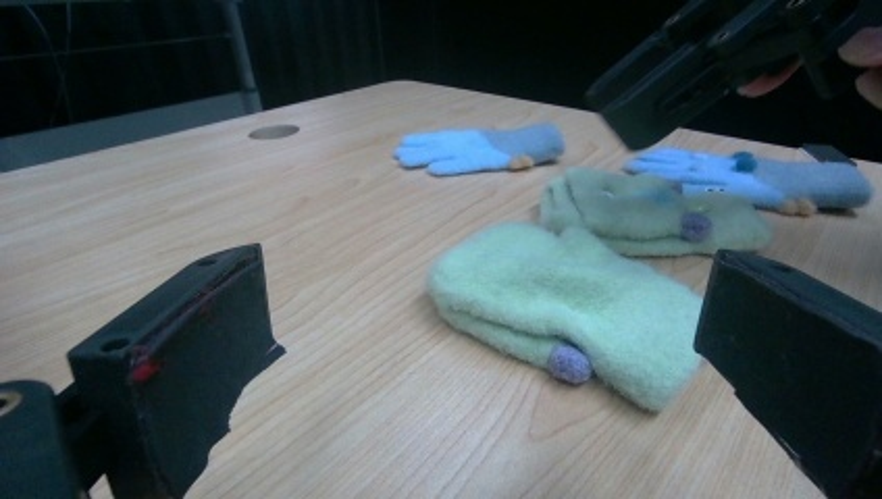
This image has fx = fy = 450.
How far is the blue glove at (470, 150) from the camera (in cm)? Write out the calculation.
True size ~ 13.0 cm
Endpoints: (396, 157), (562, 143)
Size in pixels = sqrt((562 - 396)**2 + (157 - 143)**2) = 167 px
Depth = focal length * true size / size in pixels = 450 * 13.0 / 167 = 35.0 cm
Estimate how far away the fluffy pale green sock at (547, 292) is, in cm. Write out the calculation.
True size ~ 10.1 cm
Endpoints: (457, 247), (695, 366)
Size in pixels = sqrt((695 - 457)**2 + (366 - 247)**2) = 266 px
Depth = focal length * true size / size in pixels = 450 * 10.1 / 266 = 17.1 cm
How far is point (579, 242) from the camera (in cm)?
21.4
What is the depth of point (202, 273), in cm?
7.9
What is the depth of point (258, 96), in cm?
167.5
